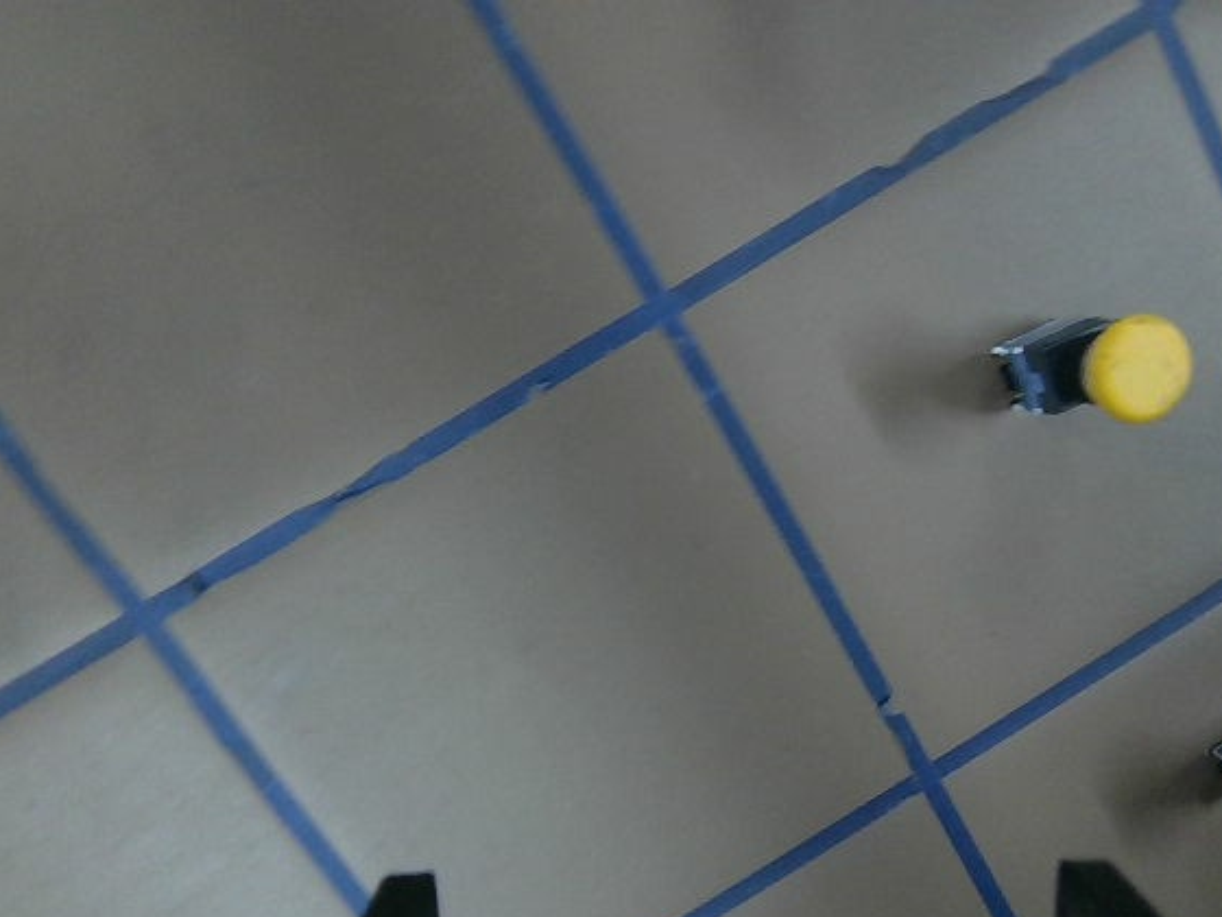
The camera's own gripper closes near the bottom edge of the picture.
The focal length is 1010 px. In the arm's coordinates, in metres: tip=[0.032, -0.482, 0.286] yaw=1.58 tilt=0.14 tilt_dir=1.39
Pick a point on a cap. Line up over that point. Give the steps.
Cap: pixel (1137, 365)
Spot straight below the gripper: (605, 573)
Offset right in the picture ~ 0.206 m
Offset up in the picture ~ 0.084 m
Picture right, in the arm's axes = (cos(yaw), sin(yaw)) = (cos(1.58), sin(1.58)) = (-0.009, 1.000)
Picture up, in the arm's axes = (-sin(yaw), cos(yaw)) = (-1.000, -0.009)
Move = offset right * picture right + offset up * picture up = 0.206 * (-0.009, 1.000) + 0.084 * (-1.000, -0.009) = (-0.086, 0.205) m
New position = tip + move = (0.032, -0.482) + (-0.086, 0.205) = (-0.054, -0.277) m
Distance to move = sqrt((-0.086)**2 + 0.205**2) = 0.222 m
Lined up already (within 0.02 m)? 0.222 >= 0.02, so no
